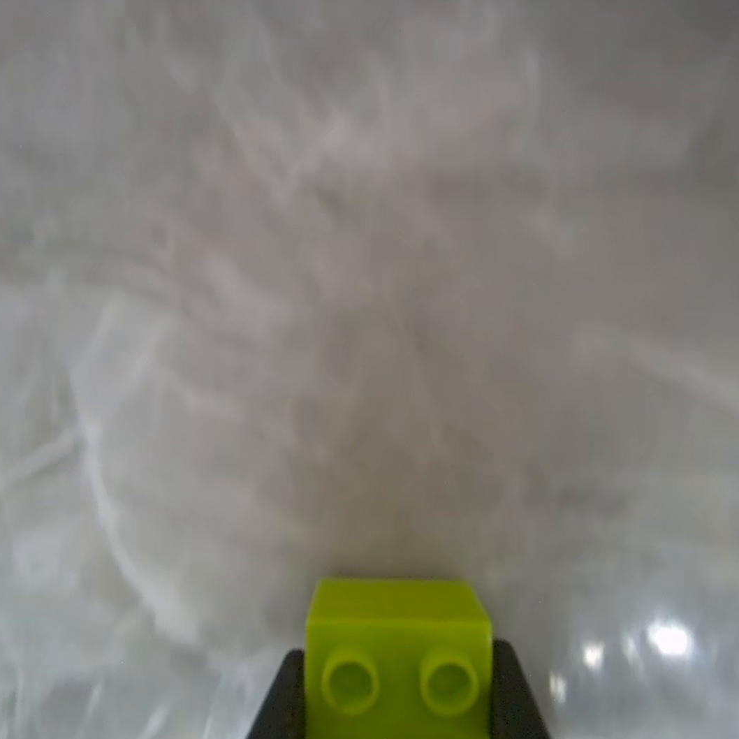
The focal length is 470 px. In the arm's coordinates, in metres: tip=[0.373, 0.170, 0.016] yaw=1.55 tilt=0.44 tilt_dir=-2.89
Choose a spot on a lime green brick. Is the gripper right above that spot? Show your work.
Lime green brick: pixel (396, 635)
Going straight down, the gripper lands at: (370, 680)
Error right in the picture ≈ 0.006 m
Error up in the picture ≈ 0.017 m
Picture right, in the arm's axes = (cos(yaw), sin(yaw)) = (cos(1.55), sin(1.55)) = (0.021, 1.000)
Picture up, in the arm's axes = (-sin(yaw), cos(yaw)) = (-1.000, 0.021)
Move = error right × picture right + error up × picture up = 0.006 × (0.021, 1.000) + 0.017 × (-1.000, 0.021) = (-0.017, 0.006) m
New position = tip + move = (0.373, 0.170) + (-0.017, 0.006) = (0.356, 0.176) m
Length of the move = √((-0.017)² + 0.006²) = 0.018 m
Lined up (within 0.02 m)? 0.018 < 0.02, so yes
